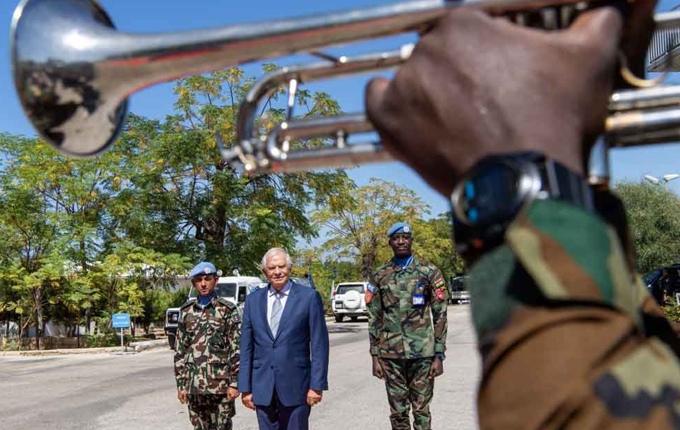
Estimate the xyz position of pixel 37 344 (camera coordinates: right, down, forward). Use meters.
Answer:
(-9.40, 4.04, 20.41)

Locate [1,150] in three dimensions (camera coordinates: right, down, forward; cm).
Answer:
(-1079, -206, 2097)

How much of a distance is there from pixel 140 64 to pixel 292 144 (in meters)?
0.37

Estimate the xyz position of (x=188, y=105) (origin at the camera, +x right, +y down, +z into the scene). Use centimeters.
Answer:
(-504, -366, 2197)

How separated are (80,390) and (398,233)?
7.06 m

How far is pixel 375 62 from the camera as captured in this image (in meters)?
1.39

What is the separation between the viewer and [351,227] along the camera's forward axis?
1598 inches

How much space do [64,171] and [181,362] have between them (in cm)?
1668

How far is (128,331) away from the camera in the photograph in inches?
942

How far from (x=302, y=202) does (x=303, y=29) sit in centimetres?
2185

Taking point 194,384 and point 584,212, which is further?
point 194,384

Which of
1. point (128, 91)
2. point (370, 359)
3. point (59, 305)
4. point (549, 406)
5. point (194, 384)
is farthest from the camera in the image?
point (59, 305)

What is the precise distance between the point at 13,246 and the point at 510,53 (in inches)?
873

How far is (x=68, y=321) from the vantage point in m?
22.2

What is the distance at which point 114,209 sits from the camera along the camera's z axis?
841 inches

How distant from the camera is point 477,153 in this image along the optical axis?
0.80 metres

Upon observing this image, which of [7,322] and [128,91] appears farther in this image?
[7,322]

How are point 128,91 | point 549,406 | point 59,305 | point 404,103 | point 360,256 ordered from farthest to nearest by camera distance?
point 360,256, point 59,305, point 128,91, point 404,103, point 549,406

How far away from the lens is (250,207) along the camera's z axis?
71.7 feet

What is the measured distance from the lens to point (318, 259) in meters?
40.0

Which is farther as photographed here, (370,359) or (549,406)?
(370,359)

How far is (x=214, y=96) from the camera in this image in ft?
72.4

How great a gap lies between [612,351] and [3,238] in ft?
72.0
